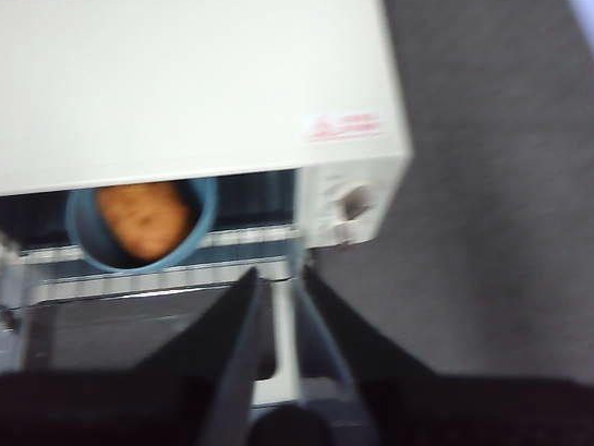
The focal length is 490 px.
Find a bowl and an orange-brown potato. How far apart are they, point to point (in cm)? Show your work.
Bowl: pixel (89, 232), depth: about 39.0 cm
Orange-brown potato: pixel (147, 216), depth: about 38.1 cm
Difference in the image plane: about 4.9 cm
Depth difference = 39.0 - 38.1 = 0.9 cm
Distance = sqrt(difference in the image plane^2 + depth difference^2) = sqrt(4.9^2 + 0.9^2) = 5.0 cm
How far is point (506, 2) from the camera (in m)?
0.661
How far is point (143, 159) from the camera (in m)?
0.327
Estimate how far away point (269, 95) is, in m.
0.348
